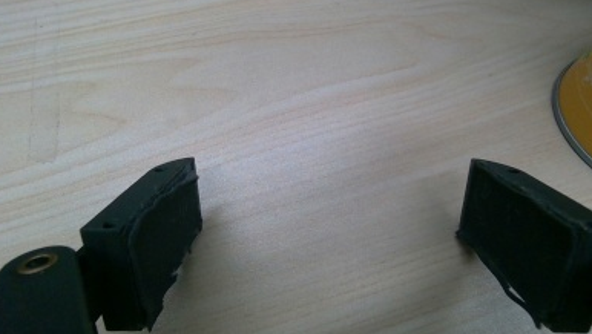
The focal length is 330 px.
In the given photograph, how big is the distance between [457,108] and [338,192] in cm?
6.0

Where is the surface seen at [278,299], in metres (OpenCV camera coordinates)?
(-0.005, 0.038, 0.095)

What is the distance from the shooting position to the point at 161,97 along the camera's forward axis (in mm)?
128

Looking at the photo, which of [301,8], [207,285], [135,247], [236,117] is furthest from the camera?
[301,8]

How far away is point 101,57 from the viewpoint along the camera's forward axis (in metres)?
0.137

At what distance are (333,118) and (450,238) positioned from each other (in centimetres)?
5.7

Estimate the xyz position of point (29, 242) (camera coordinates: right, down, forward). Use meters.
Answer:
(-0.081, 0.023, 0.102)

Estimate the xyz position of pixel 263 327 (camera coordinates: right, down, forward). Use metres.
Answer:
(-0.009, 0.044, 0.092)

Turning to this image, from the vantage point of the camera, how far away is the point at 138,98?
12.8 cm

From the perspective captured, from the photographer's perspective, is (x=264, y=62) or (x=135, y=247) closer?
(x=135, y=247)

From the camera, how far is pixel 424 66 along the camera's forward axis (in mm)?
135

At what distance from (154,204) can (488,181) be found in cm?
7.7

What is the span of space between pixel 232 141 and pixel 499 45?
12.2 centimetres

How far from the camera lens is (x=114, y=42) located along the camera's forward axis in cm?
14.2

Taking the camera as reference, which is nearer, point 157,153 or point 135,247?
point 135,247

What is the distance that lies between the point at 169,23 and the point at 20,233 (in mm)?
99

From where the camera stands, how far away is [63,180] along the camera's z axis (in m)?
0.112

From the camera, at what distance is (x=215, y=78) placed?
0.132 m

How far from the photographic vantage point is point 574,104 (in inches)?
4.54

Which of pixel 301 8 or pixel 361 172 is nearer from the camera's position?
pixel 361 172

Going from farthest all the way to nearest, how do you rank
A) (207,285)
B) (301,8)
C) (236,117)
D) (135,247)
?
1. (301,8)
2. (236,117)
3. (207,285)
4. (135,247)

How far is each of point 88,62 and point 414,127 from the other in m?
0.133

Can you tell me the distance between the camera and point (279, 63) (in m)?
0.136
